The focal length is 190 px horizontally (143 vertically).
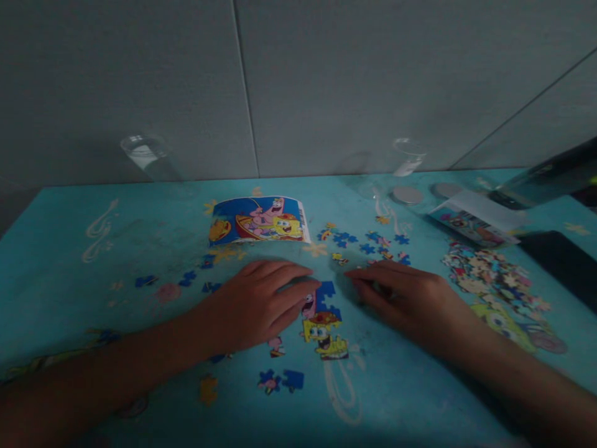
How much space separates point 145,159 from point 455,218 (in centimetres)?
45.4

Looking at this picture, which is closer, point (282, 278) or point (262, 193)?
point (282, 278)

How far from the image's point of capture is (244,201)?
299 millimetres

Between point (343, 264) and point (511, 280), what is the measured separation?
0.735 ft

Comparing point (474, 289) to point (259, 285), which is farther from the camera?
point (474, 289)

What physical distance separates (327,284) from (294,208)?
0.515 ft

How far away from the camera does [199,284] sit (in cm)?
23.8

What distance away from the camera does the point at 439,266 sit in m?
0.288

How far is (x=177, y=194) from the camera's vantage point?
324 millimetres

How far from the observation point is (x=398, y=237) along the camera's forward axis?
0.311m

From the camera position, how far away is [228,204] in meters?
0.301

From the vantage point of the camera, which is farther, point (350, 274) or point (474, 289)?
point (474, 289)

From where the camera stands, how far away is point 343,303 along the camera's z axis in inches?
9.56

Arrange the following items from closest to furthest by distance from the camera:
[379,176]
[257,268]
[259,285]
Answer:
[259,285] < [257,268] < [379,176]

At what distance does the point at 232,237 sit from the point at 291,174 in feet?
0.662

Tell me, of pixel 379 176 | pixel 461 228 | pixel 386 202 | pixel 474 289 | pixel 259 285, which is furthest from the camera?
pixel 379 176

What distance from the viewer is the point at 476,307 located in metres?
0.259

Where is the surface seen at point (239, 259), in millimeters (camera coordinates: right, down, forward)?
(-83, 65, 265)

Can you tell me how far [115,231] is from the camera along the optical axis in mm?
273

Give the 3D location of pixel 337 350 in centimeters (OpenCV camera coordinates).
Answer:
(4.2, 18.3, 21.3)

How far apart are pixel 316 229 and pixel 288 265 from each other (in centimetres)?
10.2

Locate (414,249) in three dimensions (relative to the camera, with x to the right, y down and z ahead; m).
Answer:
(0.174, 0.051, 0.301)

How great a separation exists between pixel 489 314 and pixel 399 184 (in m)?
0.291
